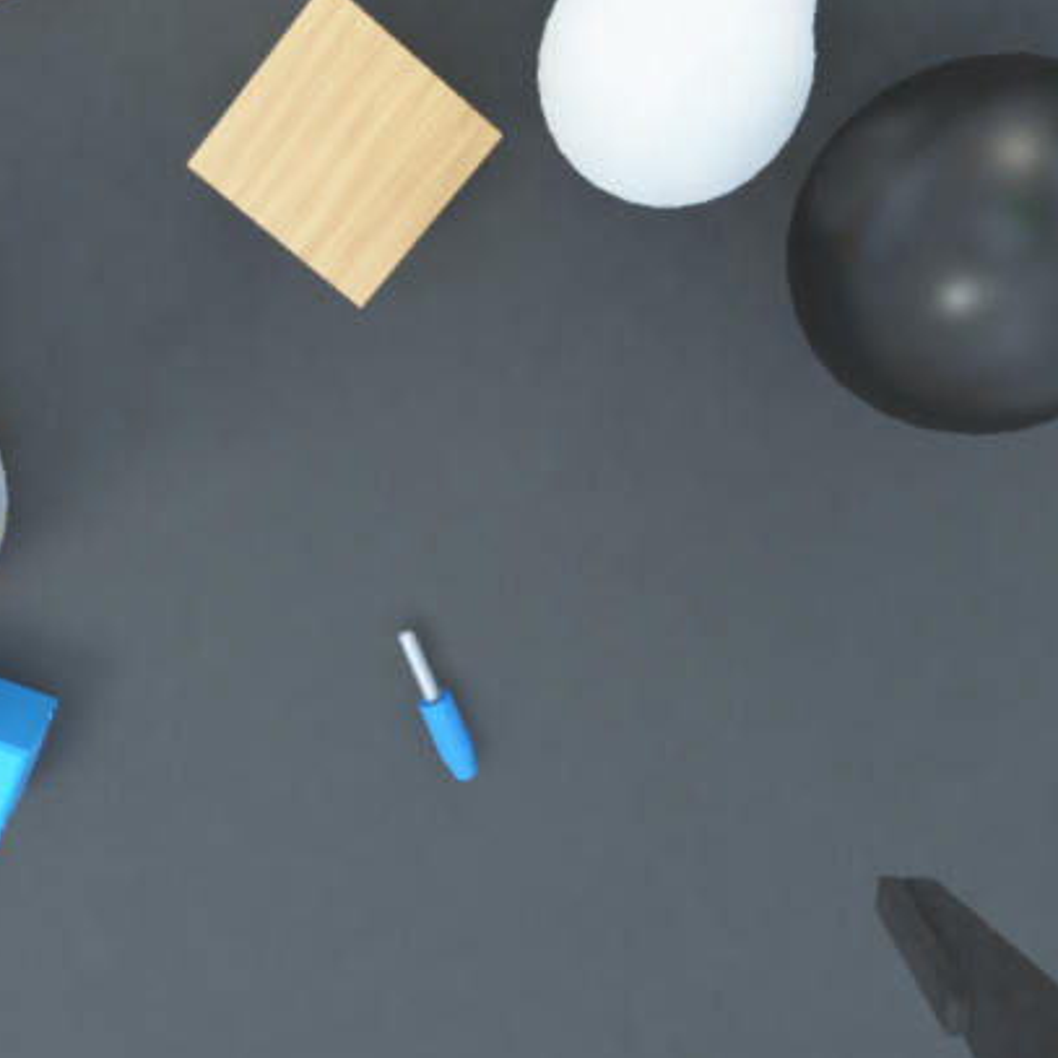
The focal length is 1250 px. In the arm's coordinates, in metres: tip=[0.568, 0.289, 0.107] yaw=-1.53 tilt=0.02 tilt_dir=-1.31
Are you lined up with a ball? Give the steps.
Ball: at (991, 243)
Spot straight below the gripper: (407, 523)
Error right in the picture ~ 0.091 m
Error up in the picture ~ 0.066 m
Picture right, in the arm's axes = (cos(yaw), sin(yaw)) = (cos(-1.53), sin(-1.53)) = (0.041, -0.999)
Picture up, in the arm's axes = (-sin(yaw), cos(yaw)) = (0.999, 0.041)
Move = error right * picture right + error up * picture up = 0.091 * (0.041, -0.999) + 0.066 * (0.999, 0.041) = (0.070, -0.088) m
Target = tip + move = (0.568, 0.289) + (0.070, -0.088) = (0.638, 0.201) m
Length of the move = sqrt(0.070**2 + (-0.088)**2) = 0.112 m
Lined up (within 0.02 m)? 0.112 >= 0.02, so no
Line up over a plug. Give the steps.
Plug: at (440, 710)
Spot straight below the gripper: (407, 523)
Error right in the picture ~ 0.006 m
Error up in the picture ~ -0.041 m
Picture right, in the arm's axes = (cos(yaw), sin(yaw)) = (cos(-1.53), sin(-1.53)) = (0.041, -0.999)
Picture up, in the arm's axes = (-sin(yaw), cos(yaw)) = (0.999, 0.041)
Move = error right * picture right + error up * picture up = 0.006 * (0.041, -0.999) + (-0.041) * (0.999, 0.041) = (-0.041, -0.008) m
Target = tip + move = (0.568, 0.289) + (-0.041, -0.008) = (0.527, 0.281) m
Length of the move = sqrt((-0.041)**2 + (-0.008)**2) = 0.042 m
Lined up already (within 0.02 m)? 0.042 >= 0.02, so no
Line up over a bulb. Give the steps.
Bulb: at (703, 11)
Spot straight below the gripper: (407, 523)
Error right in the picture ~ 0.048 m
Error up in the picture ~ 0.101 m
Picture right, in the arm's axes = (cos(yaw), sin(yaw)) = (cos(-1.53), sin(-1.53)) = (0.041, -0.999)
Picture up, in the arm's axes = (-sin(yaw), cos(yaw)) = (0.999, 0.041)
Move = error right * picture right + error up * picture up = 0.048 * (0.041, -0.999) + 0.101 * (0.999, 0.041) = (0.103, -0.044) m
Target = tip + move = (0.568, 0.289) + (0.103, -0.044) = (0.671, 0.245) m
Length of the move = sqrt(0.103**2 + (-0.044)**2) = 0.112 m
Lined up already (within 0.02 m)? 0.112 >= 0.02, so no
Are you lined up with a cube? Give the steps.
Cube: at (344, 146)
Spot straight below the gripper: (407, 523)
Error right in the picture ~ -0.010 m
Error up in the picture ~ 0.081 m
Picture right, in the arm's axes = (cos(yaw), sin(yaw)) = (cos(-1.53), sin(-1.53)) = (0.041, -0.999)
Picture up, in the arm's axes = (-sin(yaw), cos(yaw)) = (0.999, 0.041)
Move = error right * picture right + error up * picture up = -0.010 * (0.041, -0.999) + 0.081 * (0.999, 0.041) = (0.081, 0.013) m
Target = tip + move = (0.568, 0.289) + (0.081, 0.013) = (0.649, 0.302) m
Length of the move = sqrt(0.081**2 + 0.013**2) = 0.082 m
Lined up (within 0.02 m)? 0.082 >= 0.02, so no
